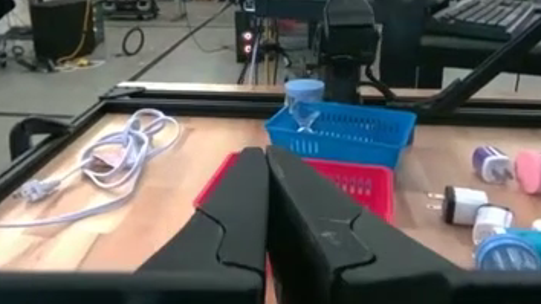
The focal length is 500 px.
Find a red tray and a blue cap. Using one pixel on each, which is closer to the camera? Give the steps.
Red tray: pixel (362, 181), depth ≈ 45.1 cm
Blue cap: pixel (506, 252), depth ≈ 36.3 cm
Comparison: 36.3 < 45.1
Answer: blue cap
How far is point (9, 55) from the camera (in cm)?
453.3
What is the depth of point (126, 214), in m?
0.483
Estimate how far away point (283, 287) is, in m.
0.086
